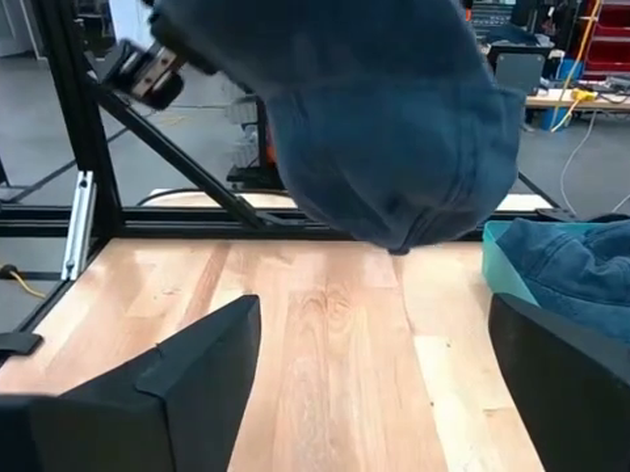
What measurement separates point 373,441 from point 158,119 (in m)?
4.391

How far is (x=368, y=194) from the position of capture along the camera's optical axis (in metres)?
0.244

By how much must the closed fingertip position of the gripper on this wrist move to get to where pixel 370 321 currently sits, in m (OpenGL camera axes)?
(0.050, -0.080, -0.380)

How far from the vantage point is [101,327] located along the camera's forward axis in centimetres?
48.3

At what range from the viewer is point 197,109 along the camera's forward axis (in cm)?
458.2

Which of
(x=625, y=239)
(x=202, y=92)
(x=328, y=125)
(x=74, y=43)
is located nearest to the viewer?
(x=328, y=125)

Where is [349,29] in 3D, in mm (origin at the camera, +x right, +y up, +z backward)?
(16, 96, -196)

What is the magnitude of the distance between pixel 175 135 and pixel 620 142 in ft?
13.321

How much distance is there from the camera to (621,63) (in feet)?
12.924

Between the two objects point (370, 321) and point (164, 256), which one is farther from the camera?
point (164, 256)

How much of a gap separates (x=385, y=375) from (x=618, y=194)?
122.62 inches

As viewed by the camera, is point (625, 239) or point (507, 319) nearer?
point (507, 319)

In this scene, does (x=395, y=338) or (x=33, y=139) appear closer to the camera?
(x=395, y=338)

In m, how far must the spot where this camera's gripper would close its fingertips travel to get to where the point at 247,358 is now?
0.034

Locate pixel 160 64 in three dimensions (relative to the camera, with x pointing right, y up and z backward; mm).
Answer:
(-113, 126, -317)

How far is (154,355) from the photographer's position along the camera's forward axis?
73 millimetres

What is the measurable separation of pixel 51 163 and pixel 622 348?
12.326 ft

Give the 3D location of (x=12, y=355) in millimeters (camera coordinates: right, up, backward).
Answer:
(-309, -123, -443)

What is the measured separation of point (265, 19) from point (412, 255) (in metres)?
0.472

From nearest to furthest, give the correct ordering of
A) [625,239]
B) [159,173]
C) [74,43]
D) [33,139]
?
1. [625,239]
2. [74,43]
3. [159,173]
4. [33,139]

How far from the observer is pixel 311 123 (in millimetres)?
226

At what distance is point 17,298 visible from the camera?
6.178ft

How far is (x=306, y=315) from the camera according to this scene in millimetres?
500

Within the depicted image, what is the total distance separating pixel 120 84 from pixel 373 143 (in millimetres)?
213

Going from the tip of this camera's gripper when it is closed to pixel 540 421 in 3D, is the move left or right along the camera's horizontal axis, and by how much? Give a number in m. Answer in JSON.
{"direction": "right", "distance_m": 0.030}

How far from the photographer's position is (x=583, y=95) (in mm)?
2019

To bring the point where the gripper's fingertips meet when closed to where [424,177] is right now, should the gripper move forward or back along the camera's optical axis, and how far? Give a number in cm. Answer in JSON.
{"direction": "forward", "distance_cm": 12.0}
